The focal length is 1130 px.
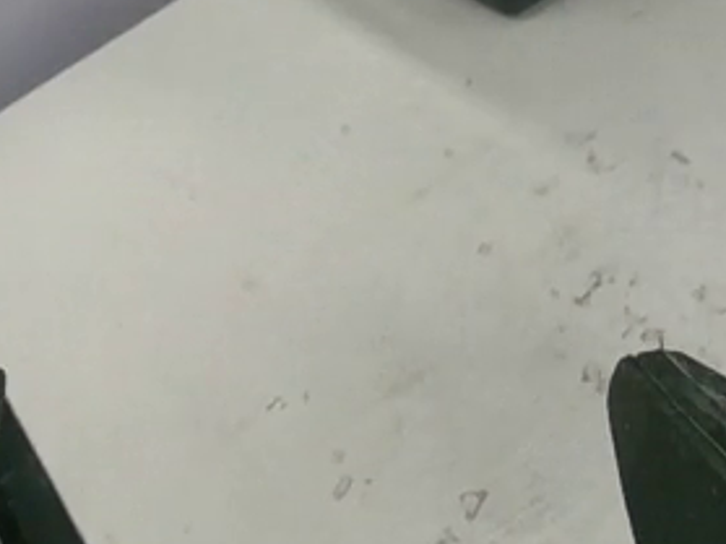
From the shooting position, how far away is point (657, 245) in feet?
1.784

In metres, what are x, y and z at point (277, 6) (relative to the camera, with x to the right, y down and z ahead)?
(-0.059, -0.183, 0.771)

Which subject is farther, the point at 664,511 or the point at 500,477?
the point at 500,477

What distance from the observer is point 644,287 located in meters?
0.529

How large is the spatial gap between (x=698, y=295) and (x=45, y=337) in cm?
34.4

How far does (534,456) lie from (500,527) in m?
0.035

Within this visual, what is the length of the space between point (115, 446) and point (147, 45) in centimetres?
33.8

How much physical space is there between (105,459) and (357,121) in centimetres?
24.7

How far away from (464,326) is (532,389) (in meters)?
0.051

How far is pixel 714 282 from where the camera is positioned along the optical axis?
0.521 meters

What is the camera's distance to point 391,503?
1.615 feet

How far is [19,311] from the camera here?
64.3 centimetres

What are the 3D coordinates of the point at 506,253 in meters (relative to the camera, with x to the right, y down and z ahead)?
(0.071, -0.010, 0.567)

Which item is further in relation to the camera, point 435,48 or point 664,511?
point 435,48

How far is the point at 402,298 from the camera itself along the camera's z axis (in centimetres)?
56.8

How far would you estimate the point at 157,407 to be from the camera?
1.857ft

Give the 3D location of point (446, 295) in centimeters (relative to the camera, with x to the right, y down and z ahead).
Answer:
(4.1, 1.1, 56.1)

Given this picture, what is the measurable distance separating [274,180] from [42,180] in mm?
167

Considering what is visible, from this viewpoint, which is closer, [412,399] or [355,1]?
[412,399]

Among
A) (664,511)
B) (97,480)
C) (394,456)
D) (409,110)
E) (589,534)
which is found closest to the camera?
(664,511)

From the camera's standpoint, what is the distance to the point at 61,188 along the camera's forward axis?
2.313 ft

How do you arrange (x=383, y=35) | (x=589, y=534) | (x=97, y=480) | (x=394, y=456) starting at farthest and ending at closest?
1. (x=383, y=35)
2. (x=97, y=480)
3. (x=394, y=456)
4. (x=589, y=534)

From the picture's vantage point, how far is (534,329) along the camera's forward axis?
53.2 centimetres
